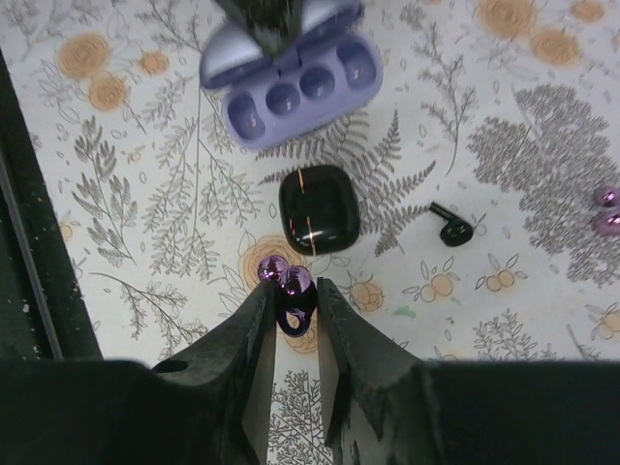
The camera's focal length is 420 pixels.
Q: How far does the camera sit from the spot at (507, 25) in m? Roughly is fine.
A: About 0.29 m
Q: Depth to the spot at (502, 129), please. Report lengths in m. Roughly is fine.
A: About 0.27 m
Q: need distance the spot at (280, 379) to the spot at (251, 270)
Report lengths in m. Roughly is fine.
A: About 0.06 m
